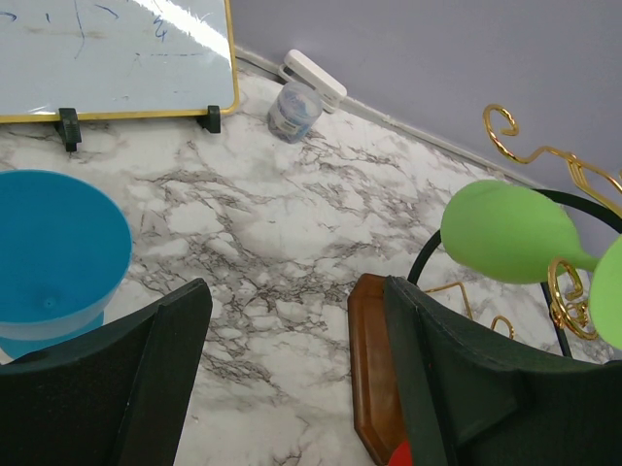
Determine the axial distance between the fingertips and the blue cup. Use a full sentence.
For the fingertips to be even with the blue cup, the arm must advance 7.5 centimetres.
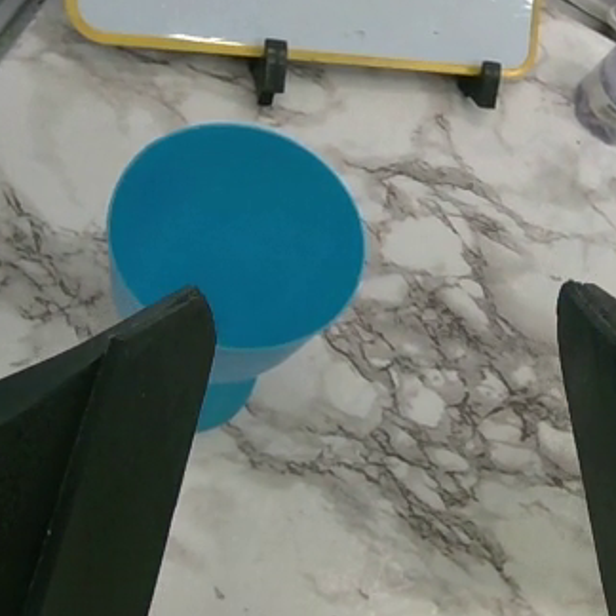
Determine the axial distance between the fingertips and the blue bowl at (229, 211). Use a full sentence.
For the fingertips to be even with the blue bowl, the arm must advance 10.8 centimetres.
